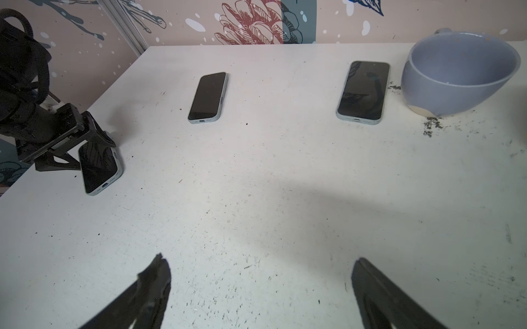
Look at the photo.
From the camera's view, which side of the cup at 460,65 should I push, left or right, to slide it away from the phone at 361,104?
left
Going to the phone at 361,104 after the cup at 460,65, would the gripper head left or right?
left
